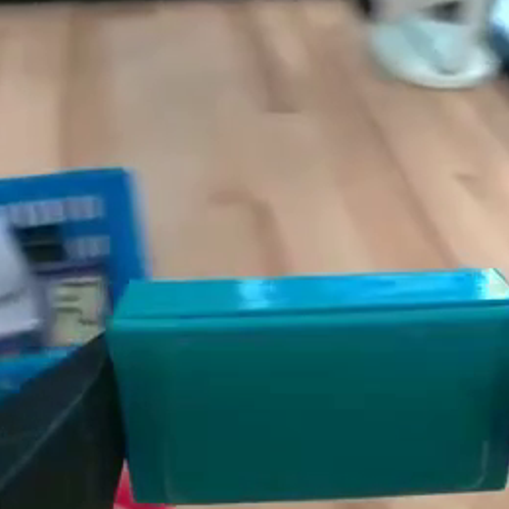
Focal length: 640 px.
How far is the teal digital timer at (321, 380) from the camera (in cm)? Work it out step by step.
Physical span ≈ 3.7 cm
Edges: (318, 277), (325, 498)
Apparent span = √((325 - 318)² + (498 - 277)²) = 221 px
Depth = focal length × physical span / apparent span = 640 × 3.7 / 221 = 10.7 cm
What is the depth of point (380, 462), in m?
0.103
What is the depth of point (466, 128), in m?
0.469
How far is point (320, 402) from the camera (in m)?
0.099
